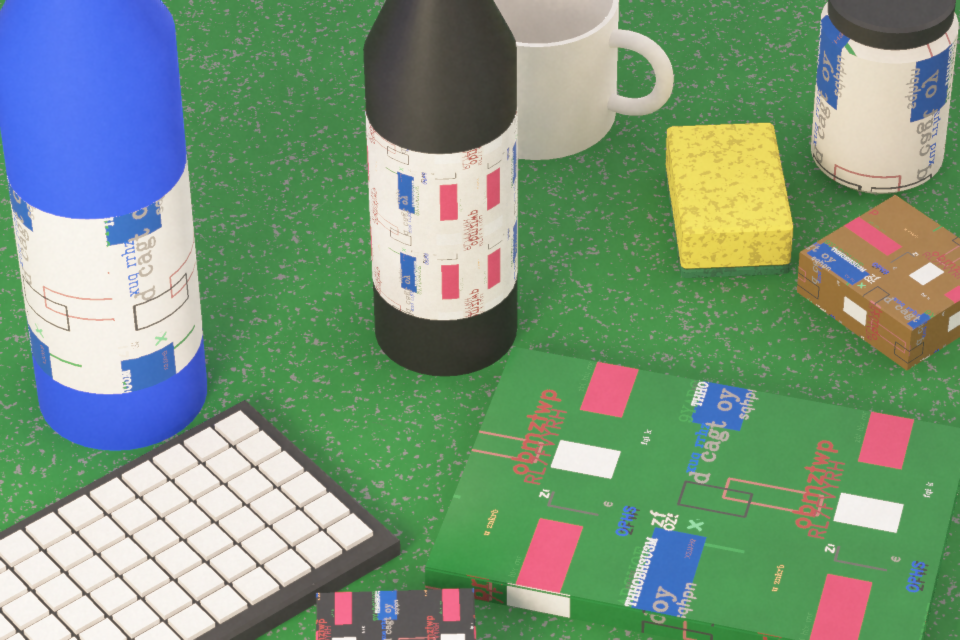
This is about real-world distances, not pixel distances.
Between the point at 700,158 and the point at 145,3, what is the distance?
384 mm

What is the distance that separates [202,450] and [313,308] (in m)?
0.14

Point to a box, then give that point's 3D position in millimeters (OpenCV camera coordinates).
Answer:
[888, 281], at (215, -20, 1684)

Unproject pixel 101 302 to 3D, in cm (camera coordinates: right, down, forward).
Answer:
(-18.6, -0.9, 156.9)

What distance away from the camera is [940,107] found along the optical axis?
68.99 inches

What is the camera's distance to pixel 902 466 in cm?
160.2

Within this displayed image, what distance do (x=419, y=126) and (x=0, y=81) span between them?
20.6cm

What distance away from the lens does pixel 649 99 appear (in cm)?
179.8

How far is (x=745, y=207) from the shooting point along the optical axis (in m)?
1.72

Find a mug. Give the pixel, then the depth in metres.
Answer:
(574, 73), 1.773 metres

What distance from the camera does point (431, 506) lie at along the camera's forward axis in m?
1.61

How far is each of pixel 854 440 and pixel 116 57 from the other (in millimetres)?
423

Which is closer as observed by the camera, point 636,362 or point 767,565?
point 767,565

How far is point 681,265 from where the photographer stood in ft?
5.67

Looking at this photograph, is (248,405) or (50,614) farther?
(248,405)

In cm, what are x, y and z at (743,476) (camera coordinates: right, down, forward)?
(13.2, 7.8, 159.8)

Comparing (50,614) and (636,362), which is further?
(636,362)

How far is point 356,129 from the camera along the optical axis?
183.0cm

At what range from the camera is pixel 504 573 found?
155.0 cm
